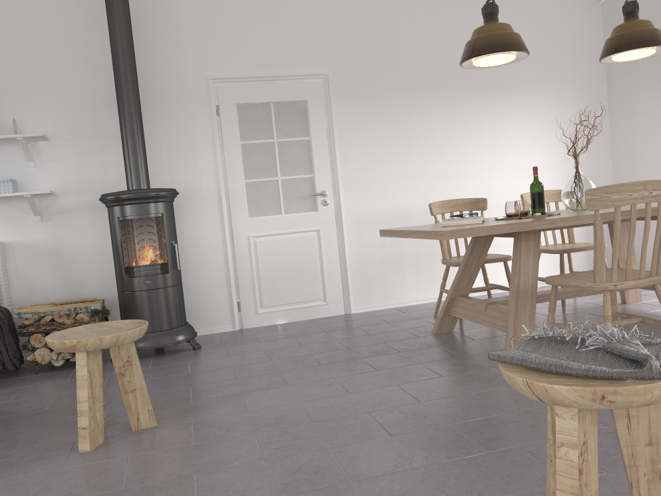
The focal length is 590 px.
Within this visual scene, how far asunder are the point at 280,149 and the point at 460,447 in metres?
3.32

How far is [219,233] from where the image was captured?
4823 mm

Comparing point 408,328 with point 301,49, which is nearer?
point 408,328

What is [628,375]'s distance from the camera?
1.29 meters

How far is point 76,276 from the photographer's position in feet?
15.0

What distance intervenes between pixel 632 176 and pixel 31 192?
511 cm

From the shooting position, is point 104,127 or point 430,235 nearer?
point 430,235

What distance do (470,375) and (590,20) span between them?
4212 millimetres

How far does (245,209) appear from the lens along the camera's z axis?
16.0 feet

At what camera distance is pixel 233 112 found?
482 cm

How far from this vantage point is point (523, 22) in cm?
542

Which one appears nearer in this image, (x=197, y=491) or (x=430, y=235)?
(x=197, y=491)

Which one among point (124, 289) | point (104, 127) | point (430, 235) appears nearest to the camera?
point (430, 235)

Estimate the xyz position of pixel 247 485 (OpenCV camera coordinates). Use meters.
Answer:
(-0.28, 0.81, 2.01)

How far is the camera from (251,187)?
4900 mm

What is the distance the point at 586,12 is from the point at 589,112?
3.08 feet

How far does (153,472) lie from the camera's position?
2197mm

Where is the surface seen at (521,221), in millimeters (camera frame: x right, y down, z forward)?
(1011, -139, 3127)

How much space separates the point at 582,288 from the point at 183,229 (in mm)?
3121

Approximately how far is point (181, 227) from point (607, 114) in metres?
4.13

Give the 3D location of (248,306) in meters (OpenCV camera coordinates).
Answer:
(-0.68, 0.49, 4.91)

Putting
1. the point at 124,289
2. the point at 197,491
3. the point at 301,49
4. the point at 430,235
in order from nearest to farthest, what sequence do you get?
the point at 197,491
the point at 430,235
the point at 124,289
the point at 301,49

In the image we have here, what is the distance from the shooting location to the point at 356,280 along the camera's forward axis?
16.8 ft
